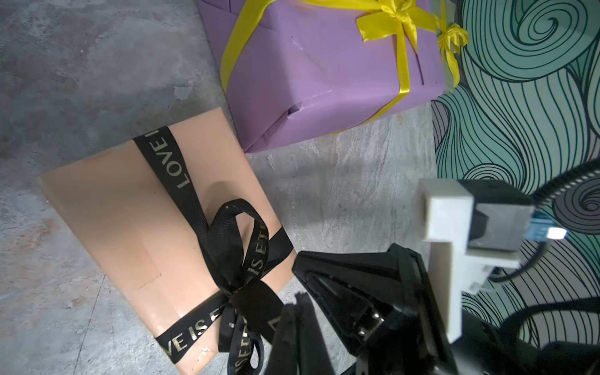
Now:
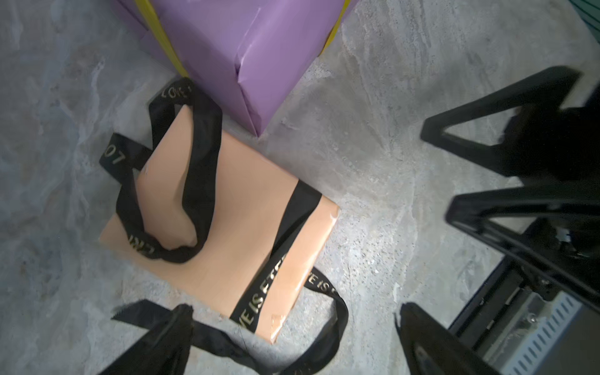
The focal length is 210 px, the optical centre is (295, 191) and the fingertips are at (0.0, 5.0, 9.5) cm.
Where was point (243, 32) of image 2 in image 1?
[314, 93]
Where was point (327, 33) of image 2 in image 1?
[337, 130]
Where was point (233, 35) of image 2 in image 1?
[307, 89]
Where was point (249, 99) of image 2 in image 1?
[278, 130]
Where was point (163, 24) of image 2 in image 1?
[257, 31]
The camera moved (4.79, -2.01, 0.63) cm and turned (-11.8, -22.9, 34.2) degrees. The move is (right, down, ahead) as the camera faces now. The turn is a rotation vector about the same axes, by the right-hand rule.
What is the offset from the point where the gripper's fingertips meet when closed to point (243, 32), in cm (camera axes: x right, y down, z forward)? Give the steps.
In image 1: (314, 93)
Lens distortion: small
Corrected for the turn = (314, 93) rotated by (11.8, 22.9, -34.2) degrees = (321, 8)
Disparity in x = 321 - 243 = 78 px
Pixels from centre = 321 - 295 = 26 px
Depth = (focal length · move right - pixels from centre · move ahead) / disparity = (210 · 4.79 - 26 · 0.63) / 78 = (1005.9 - 16.38) / 78 = 989.52 / 78 = 12.7 cm
Right of the camera ≈ -3.2 cm
Down from the camera ≈ -9.0 cm
From the fingertips = (right, down, depth) - fingertips = (-3.2, -9.0, 12.7) - (0.0, 5.0, 9.5) = (-3.2, -14.0, 3.2) cm
Between the fingers? no
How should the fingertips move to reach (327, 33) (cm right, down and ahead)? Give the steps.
In image 1: (337, 130)
Lens distortion: small
Corrected for the turn = (337, 130) rotated by (11.8, 22.9, -34.2) degrees = (370, 23)
Disparity in x = 370 - 327 = 43 px
Pixels from centre = 370 - 295 = 75 px
Depth = (focal length · move right - pixels from centre · move ahead) / disparity = (210 · 4.79 - 75 · 0.63) / 43 = (1005.9 - 47.25) / 43 = 958.65 / 43 = 22.3 cm
Right of the camera ≈ 3.3 cm
Down from the camera ≈ -15.7 cm
From the fingertips = (right, down, depth) - fingertips = (3.3, -15.7, 22.3) - (0.0, 5.0, 9.5) = (3.3, -20.7, 12.8) cm
Between the fingers? no
